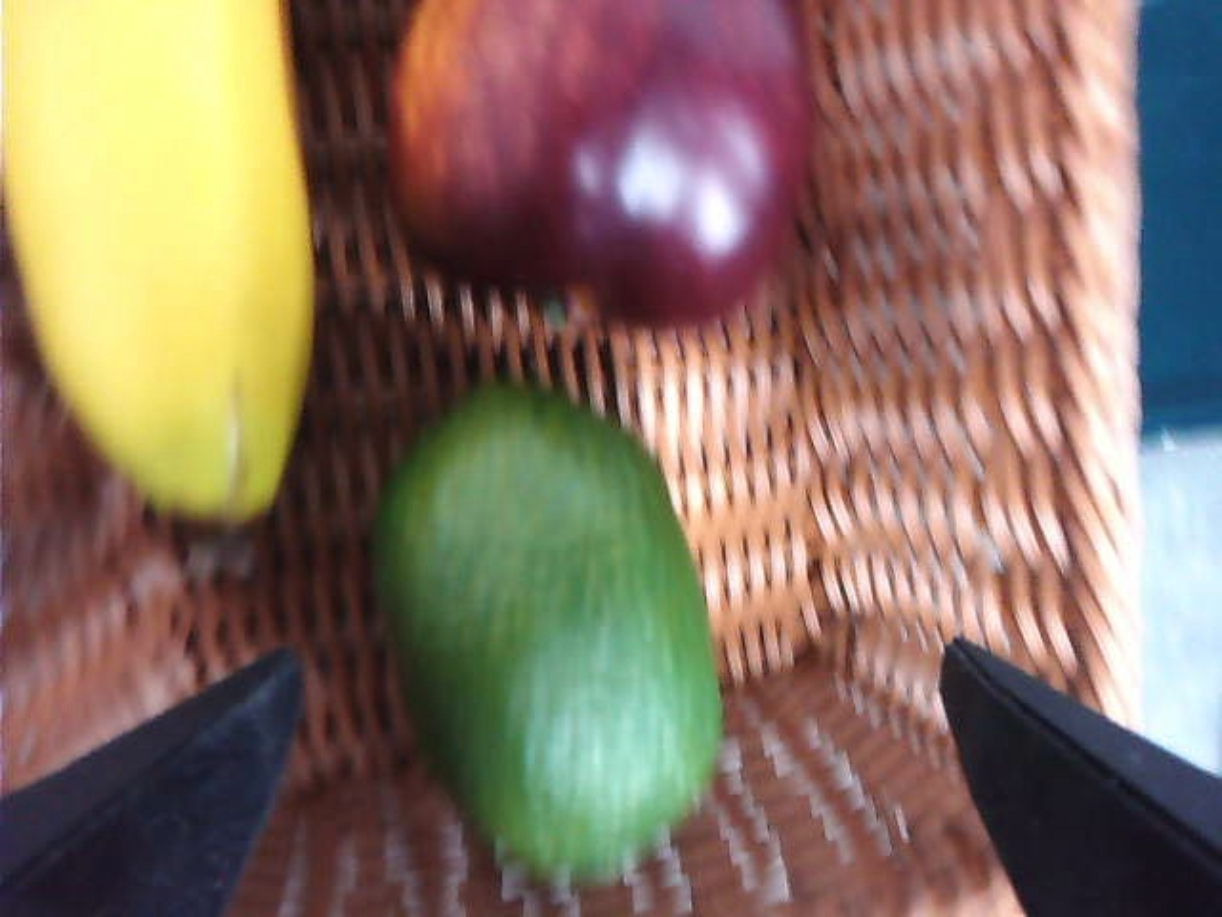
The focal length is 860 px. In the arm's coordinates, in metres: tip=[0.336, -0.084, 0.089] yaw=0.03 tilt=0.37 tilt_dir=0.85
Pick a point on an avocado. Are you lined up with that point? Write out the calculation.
Avocado: at (545, 633)
Going straight down, the gripper lands at: (626, 661)
Offset right in the picture ≈ -0.012 m
Offset up in the picture ≈ 0.004 m
Picture right, in the arm's axes = (cos(yaw), sin(yaw)) = (cos(0.03), sin(0.03)) = (1.000, 0.030)
Picture up, in the arm's axes = (-sin(yaw), cos(yaw)) = (-0.030, 1.000)
Move = offset right × picture right + offset up × picture up = -0.012 × (1.000, 0.030) + 0.004 × (-0.030, 1.000) = (-0.012, 0.004) m
New position = tip + move = (0.336, -0.084) + (-0.012, 0.004) = (0.324, -0.080) m
Distance to move = √((-0.012)² + 0.004²) = 0.013 m
Lined up (within 0.02 m)? 0.013 < 0.02, so yes
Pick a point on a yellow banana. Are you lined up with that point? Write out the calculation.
Yellow banana: at (161, 247)
Going straight down, the gripper lands at: (626, 661)
Offset right in the picture ≈ -0.061 m
Offset up in the picture ≈ 0.059 m
Picture right, in the arm's axes = (cos(yaw), sin(yaw)) = (cos(0.03), sin(0.03)) = (1.000, 0.030)
Picture up, in the arm's axes = (-sin(yaw), cos(yaw)) = (-0.030, 1.000)
Move = offset right × picture right + offset up × picture up = -0.061 × (1.000, 0.030) + 0.059 × (-0.030, 1.000) = (-0.063, 0.057) m
New position = tip + move = (0.336, -0.084) + (-0.063, 0.057) = (0.273, -0.027) m
Distance to move = √((-0.063)² + 0.057²) = 0.085 m
Lined up (within 0.02 m)? 0.085 ≥ 0.02, so no
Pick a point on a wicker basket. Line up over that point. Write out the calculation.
Wicker basket: at (917, 383)
Going straight down, the gripper lands at: (626, 661)
Offset right in the picture ≈ 0.062 m
Offset up in the picture ≈ 0.039 m
Picture right, in the arm's axes = (cos(yaw), sin(yaw)) = (cos(0.03), sin(0.03)) = (1.000, 0.030)
Picture up, in the arm's axes = (-sin(yaw), cos(yaw)) = (-0.030, 1.000)
Move = offset right × picture right + offset up × picture up = 0.062 × (1.000, 0.030) + 0.039 × (-0.030, 1.000) = (0.061, 0.041) m
New position = tip + move = (0.336, -0.084) + (0.061, 0.041) = (0.397, -0.043) m
Distance to move = √(0.061² + 0.041²) = 0.073 m
Lined up before the move (within 0.02 m)? 0.073 ≥ 0.02, so no
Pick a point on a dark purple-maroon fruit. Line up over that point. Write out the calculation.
Dark purple-maroon fruit: at (623, 146)
Going straight down, the gripper lands at: (626, 661)
Offset right in the picture ≈ -0.002 m
Offset up in the picture ≈ 0.071 m
Picture right, in the arm's axes = (cos(yaw), sin(yaw)) = (cos(0.03), sin(0.03)) = (1.000, 0.030)
Picture up, in the arm's axes = (-sin(yaw), cos(yaw)) = (-0.030, 1.000)
Move = offset right × picture right + offset up × picture up = -0.002 × (1.000, 0.030) + 0.071 × (-0.030, 1.000) = (-0.004, 0.071) m
New position = tip + move = (0.336, -0.084) + (-0.004, 0.071) = (0.332, -0.013) m
Distance to move = √((-0.004)² + 0.071²) = 0.071 m
Lined up before the move (within 0.02 m)? 0.071 ≥ 0.02, so no
